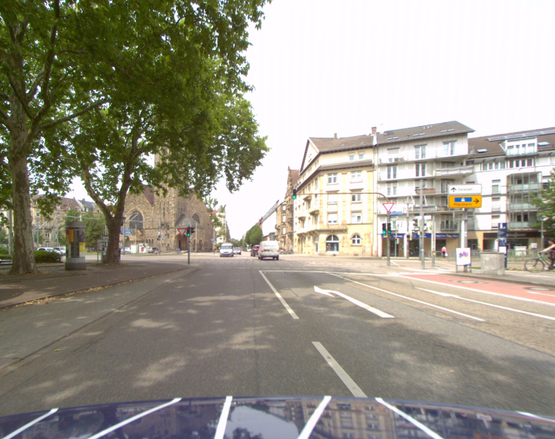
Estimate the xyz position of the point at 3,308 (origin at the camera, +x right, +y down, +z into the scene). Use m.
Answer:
(-7.26, 2.31, 6.40)

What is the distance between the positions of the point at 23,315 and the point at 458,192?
18.6 meters

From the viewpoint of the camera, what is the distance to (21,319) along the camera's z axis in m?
5.81

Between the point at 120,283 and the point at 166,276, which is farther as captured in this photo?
the point at 166,276

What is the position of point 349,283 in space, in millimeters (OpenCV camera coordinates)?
(2882, 2736, 12736)

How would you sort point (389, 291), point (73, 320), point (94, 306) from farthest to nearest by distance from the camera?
1. point (389, 291)
2. point (94, 306)
3. point (73, 320)

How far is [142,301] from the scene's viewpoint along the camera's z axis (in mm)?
8337

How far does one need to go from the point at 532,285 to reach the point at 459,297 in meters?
3.53

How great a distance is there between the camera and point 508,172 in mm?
52186

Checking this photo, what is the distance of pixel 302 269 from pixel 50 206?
20804mm

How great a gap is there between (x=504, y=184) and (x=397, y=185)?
49.6 ft

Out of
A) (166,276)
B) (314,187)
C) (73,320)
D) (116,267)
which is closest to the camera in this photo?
(73,320)

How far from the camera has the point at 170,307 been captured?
25.0 feet

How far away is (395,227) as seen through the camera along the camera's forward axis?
51610 mm

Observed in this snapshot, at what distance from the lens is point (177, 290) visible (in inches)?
417

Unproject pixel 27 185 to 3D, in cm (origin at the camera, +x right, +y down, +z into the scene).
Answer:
(-1122, -159, 1157)

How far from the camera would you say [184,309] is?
7337 mm

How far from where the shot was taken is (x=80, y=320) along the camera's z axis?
5.93 metres

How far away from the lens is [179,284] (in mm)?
12300

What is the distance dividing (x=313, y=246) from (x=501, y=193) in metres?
29.4

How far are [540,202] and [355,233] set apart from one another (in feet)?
77.7

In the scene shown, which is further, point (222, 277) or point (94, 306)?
point (222, 277)
